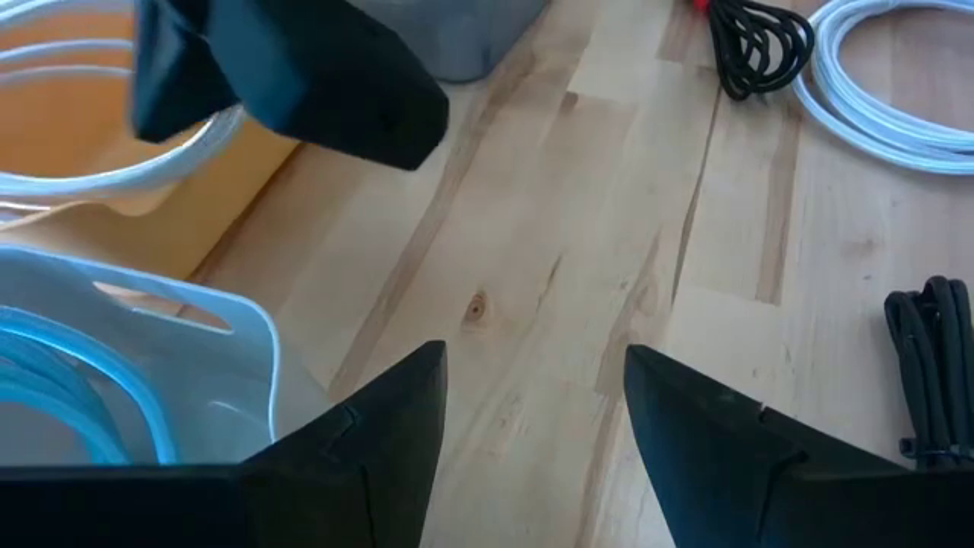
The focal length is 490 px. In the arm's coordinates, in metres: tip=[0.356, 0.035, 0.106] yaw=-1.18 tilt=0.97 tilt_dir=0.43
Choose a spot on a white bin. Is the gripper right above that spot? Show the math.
White bin: at (215, 372)
Going straight down, the gripper lands at: (533, 478)
Offset right in the picture ≈ -0.133 m
Offset up in the picture ≈ 0.041 m
Picture right, in the arm's axes = (cos(yaw), sin(yaw)) = (cos(-1.18), sin(-1.18)) = (0.381, -0.925)
Picture up, in the arm's axes = (-sin(yaw), cos(yaw)) = (0.925, 0.381)
Move = offset right × picture right + offset up × picture up = -0.133 × (0.381, -0.925) + 0.041 × (0.925, 0.381) = (-0.013, 0.139) m
Goal = tip + move = (0.356, 0.035) + (-0.013, 0.139) = (0.343, 0.174) m
Length of the move = √((-0.013)² + 0.139²) = 0.140 m
Lined up (within 0.02 m)? 0.140 ≥ 0.02, so no
